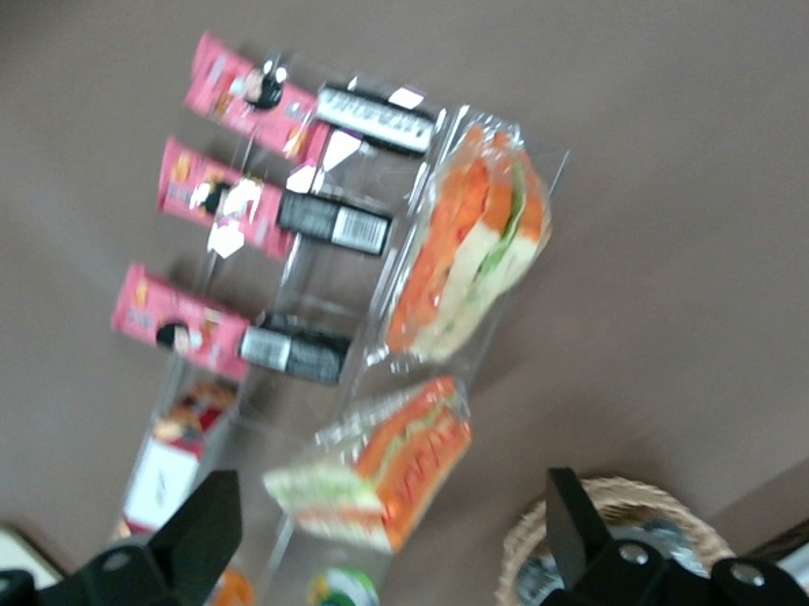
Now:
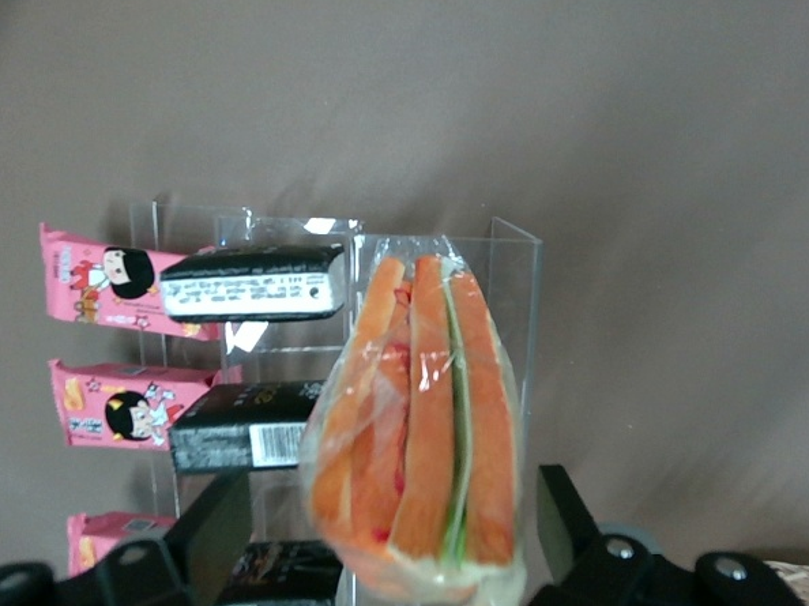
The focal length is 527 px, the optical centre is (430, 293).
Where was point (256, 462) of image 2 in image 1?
[334, 236]
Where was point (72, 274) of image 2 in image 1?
[219, 79]
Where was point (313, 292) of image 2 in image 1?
[419, 133]
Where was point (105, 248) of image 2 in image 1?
[253, 65]
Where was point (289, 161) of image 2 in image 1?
[394, 62]
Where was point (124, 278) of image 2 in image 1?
[258, 93]
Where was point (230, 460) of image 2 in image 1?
[317, 230]
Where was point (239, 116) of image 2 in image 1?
[369, 15]
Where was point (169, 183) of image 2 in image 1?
[297, 44]
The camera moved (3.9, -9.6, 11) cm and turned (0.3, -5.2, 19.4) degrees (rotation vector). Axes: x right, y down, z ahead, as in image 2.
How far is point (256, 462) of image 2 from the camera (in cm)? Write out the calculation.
Same point in image 1: (334, 236)
Lens distortion: small
With the camera's turn undone = (334, 236) rotated by (-0.3, 5.2, -19.4) degrees = (369, 266)
Parallax in y = 266 - 462 = -196 px
Pixels from centre = 266 - 293 = -27 px
Depth = (focal length * move down - pixels from centre * move ahead) / parallax = (527 * (-9.6) - (-27) * 11) / (-196) = (-5059.2 - (-297)) / (-196) = -4762.2 / (-196) = 24.3 cm
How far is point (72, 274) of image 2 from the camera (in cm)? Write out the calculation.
Same point in image 1: (219, 79)
Lens distortion: small
With the camera's turn undone = (219, 79) rotated by (-0.3, 5.2, -19.4) degrees = (217, 161)
Parallax in x = 217 - 72 = 145 px
Pixels from centre = 217 - 430 = -213 px
Depth = (focal length * move right - pixels from centre * move ahead) / parallax = (527 * 3.9 - (-213) * 11) / 145 = (2055.3 - (-2343)) / 145 = 4398.3 / 145 = 30.3 cm
